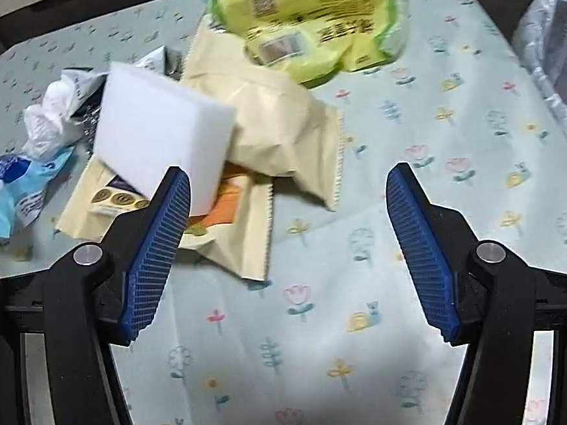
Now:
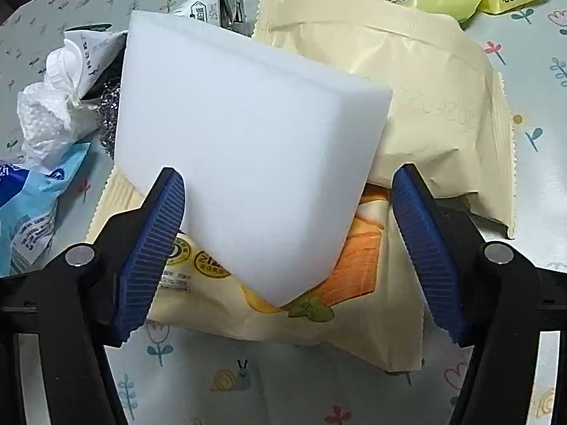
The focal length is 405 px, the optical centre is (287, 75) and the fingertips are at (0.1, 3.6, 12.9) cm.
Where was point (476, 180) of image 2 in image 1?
[293, 164]
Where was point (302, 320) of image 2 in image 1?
[188, 235]
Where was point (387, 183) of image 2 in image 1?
[244, 164]
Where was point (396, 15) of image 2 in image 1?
[255, 71]
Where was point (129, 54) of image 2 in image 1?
[107, 90]
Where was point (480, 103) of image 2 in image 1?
[299, 122]
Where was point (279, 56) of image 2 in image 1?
[182, 90]
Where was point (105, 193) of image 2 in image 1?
[81, 179]
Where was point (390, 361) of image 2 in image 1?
[241, 270]
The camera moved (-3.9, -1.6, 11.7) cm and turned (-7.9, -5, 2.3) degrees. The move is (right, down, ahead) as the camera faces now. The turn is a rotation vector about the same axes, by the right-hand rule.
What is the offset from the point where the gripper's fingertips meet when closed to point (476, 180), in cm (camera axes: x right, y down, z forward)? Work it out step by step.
In image 1: (293, 164)
Lens distortion: too large to triangulate
Depth by eye ~ 12.4 cm
Right of the camera ~ 6.5 cm
Down from the camera ~ 3.6 cm
Offset = (right, down, depth) - fingertips = (6.5, 3.6, 12.4) - (0.1, 3.6, 12.9) = (6.4, 0.0, -0.5) cm
Would closing now pinch that exact spot? no
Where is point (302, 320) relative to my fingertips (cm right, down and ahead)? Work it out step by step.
In image 1: (188, 235)
Lens distortion: too large to triangulate
Depth by eye ~ 11.7 cm
Right of the camera ~ 0.5 cm
Down from the camera ~ 8.2 cm
Offset = (right, down, depth) - fingertips = (0.5, 8.2, 11.7) - (0.1, 3.6, 12.9) = (0.4, 4.6, -1.2) cm
Would closing now pinch that exact spot? no
